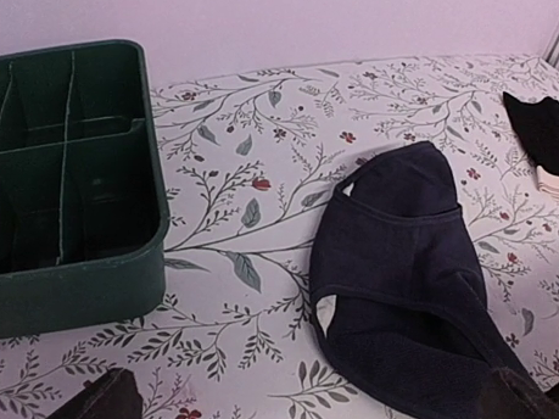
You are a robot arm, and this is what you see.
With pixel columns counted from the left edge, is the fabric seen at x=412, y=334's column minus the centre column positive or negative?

Positive

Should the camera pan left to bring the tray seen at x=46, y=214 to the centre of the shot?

Yes

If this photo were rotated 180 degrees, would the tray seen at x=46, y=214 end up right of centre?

Yes

